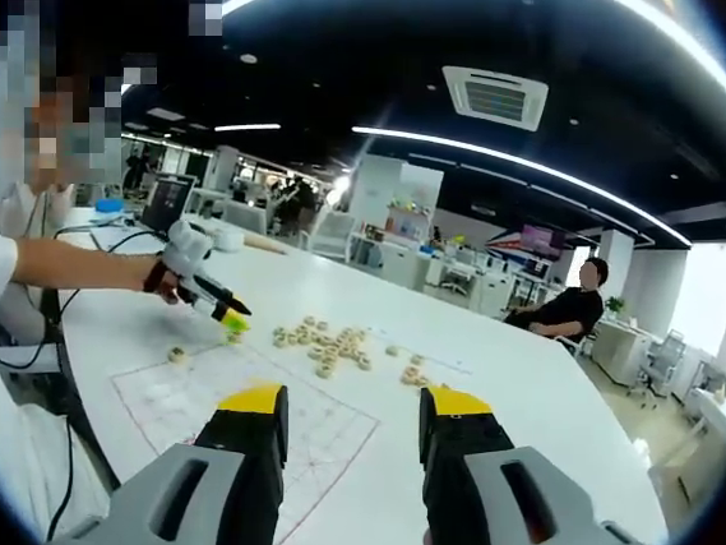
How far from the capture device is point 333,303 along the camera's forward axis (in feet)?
2.52

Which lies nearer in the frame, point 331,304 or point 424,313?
point 331,304

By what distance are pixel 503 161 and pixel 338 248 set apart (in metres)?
3.41

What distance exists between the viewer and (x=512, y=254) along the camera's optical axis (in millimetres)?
5098

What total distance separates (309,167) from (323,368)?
5.05 metres

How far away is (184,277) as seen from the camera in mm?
350

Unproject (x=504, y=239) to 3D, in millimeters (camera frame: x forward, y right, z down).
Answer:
(5122, 3005, -679)

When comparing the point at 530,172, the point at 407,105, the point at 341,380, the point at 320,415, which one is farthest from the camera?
the point at 530,172

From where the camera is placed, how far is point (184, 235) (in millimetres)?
332

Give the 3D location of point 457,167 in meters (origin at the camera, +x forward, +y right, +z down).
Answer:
(5.021, 1.964, -2.139)

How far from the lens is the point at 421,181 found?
13.918 ft

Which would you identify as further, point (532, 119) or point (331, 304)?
point (532, 119)

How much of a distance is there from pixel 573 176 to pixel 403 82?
2.93 meters

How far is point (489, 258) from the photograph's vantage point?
16.922 feet

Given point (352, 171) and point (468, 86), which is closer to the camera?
point (468, 86)

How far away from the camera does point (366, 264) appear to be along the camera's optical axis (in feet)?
12.90

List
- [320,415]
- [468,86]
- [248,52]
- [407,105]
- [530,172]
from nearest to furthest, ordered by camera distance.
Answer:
1. [320,415]
2. [468,86]
3. [248,52]
4. [407,105]
5. [530,172]

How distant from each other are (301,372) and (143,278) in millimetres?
305

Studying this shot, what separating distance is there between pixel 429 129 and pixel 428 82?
1374 mm

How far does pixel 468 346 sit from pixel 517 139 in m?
3.38

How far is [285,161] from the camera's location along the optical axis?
4.82 m

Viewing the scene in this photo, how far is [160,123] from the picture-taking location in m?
4.01

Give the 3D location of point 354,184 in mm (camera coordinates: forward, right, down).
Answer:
(4941, -163, -1676)
